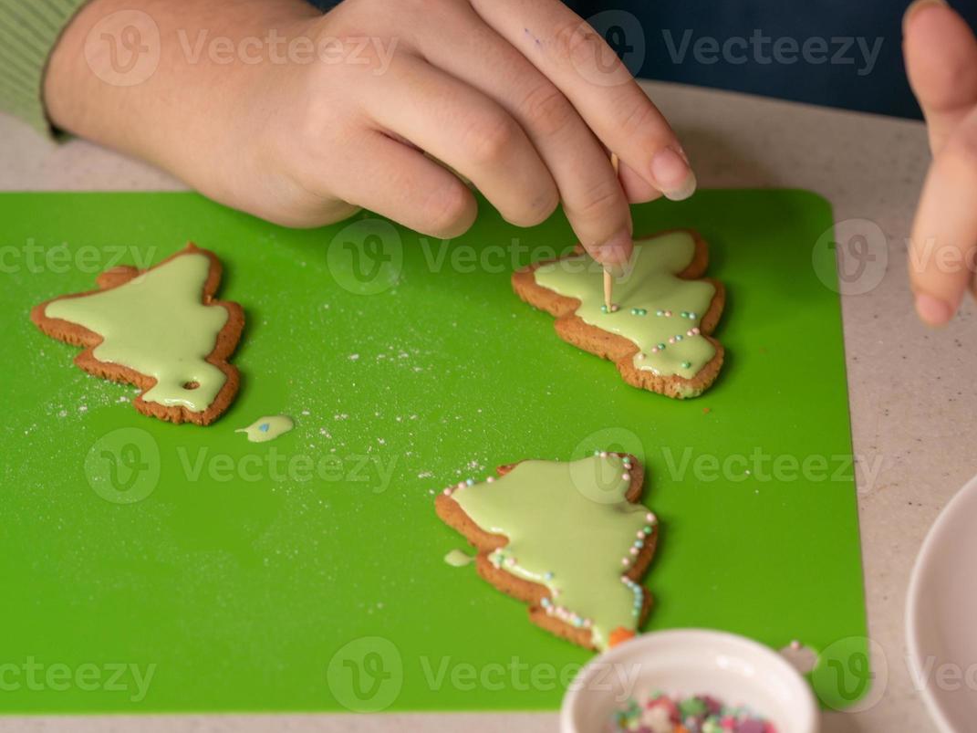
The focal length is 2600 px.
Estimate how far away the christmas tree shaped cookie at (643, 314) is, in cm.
82.1
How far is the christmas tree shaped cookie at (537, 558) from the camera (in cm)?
74.7
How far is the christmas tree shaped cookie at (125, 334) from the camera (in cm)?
81.1
